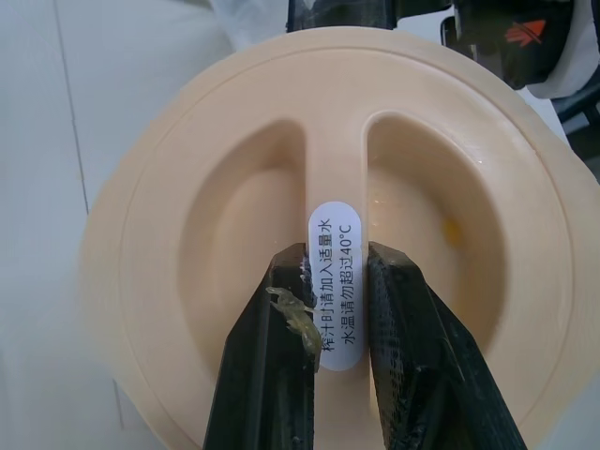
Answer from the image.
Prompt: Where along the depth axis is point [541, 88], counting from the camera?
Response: About 14.4 centimeters from the camera.

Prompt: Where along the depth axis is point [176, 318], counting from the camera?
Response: About 10.0 centimeters from the camera.

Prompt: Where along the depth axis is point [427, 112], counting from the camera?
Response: About 10.4 centimeters from the camera.

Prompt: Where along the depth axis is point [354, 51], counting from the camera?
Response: About 10.8 centimeters from the camera.

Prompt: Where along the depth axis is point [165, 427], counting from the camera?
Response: About 9.6 centimeters from the camera.

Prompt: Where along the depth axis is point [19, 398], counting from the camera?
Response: About 25.8 centimeters from the camera.

